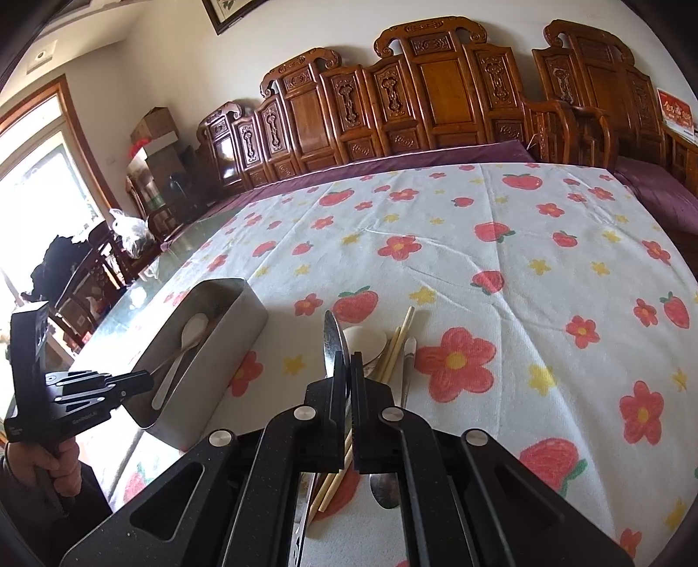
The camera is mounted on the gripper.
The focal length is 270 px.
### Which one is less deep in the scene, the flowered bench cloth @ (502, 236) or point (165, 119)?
the flowered bench cloth @ (502, 236)

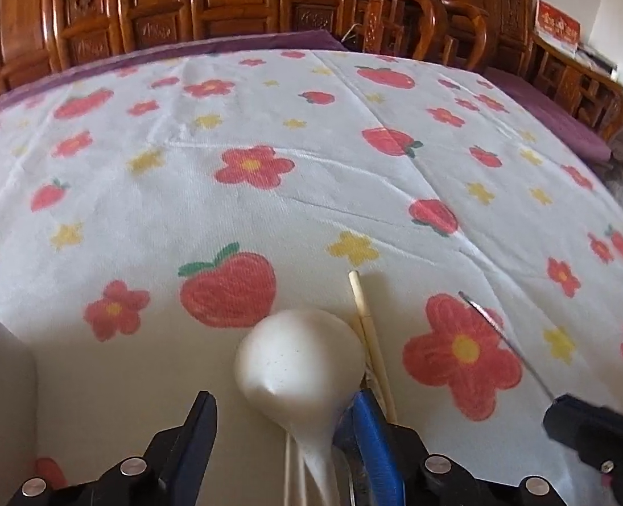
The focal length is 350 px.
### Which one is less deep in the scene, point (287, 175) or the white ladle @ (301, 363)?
the white ladle @ (301, 363)

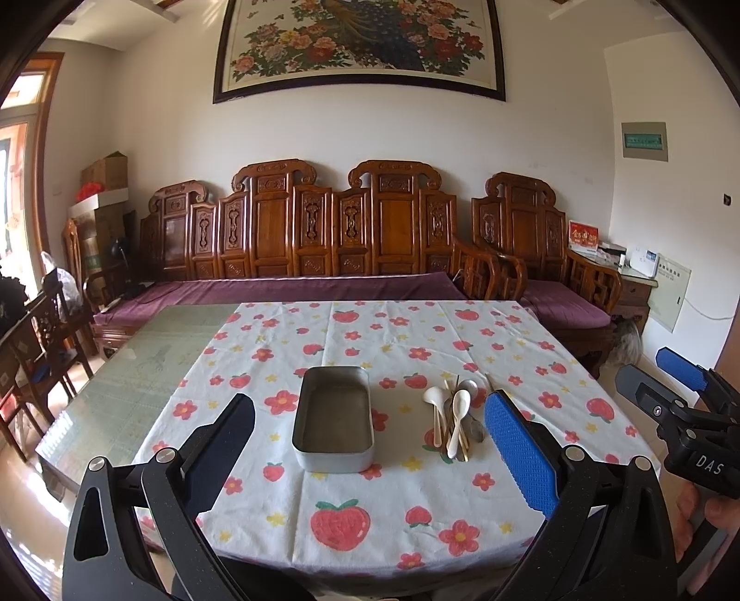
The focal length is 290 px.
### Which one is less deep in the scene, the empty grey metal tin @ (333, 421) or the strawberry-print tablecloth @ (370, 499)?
the strawberry-print tablecloth

